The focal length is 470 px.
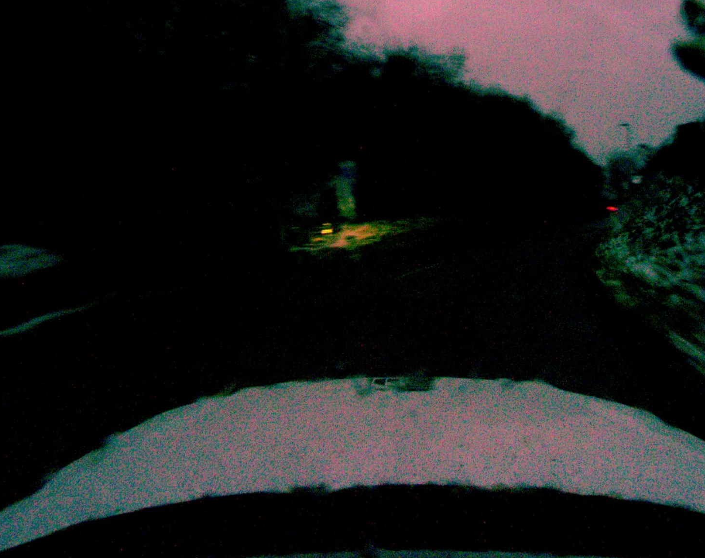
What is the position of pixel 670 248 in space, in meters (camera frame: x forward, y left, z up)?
(8.51, -6.04, 0.58)

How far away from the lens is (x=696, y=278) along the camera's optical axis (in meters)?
6.23

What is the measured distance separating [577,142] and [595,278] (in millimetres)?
45132

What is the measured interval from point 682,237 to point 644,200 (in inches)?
437

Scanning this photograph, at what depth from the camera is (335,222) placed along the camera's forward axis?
15000 mm

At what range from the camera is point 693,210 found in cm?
996

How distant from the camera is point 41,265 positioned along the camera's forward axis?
8778 mm

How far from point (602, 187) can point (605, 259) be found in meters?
31.5

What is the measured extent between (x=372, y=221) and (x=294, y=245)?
3308 millimetres

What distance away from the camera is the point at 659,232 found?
10.5 m

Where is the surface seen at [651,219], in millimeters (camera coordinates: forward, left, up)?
(12687, -8530, 1673)

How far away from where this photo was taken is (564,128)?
4165cm

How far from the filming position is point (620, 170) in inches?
1389

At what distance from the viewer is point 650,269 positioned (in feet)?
24.7

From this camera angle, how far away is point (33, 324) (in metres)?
6.46

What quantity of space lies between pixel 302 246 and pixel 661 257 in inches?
422

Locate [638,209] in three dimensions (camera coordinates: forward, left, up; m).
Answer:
(17.04, -10.97, 2.65)
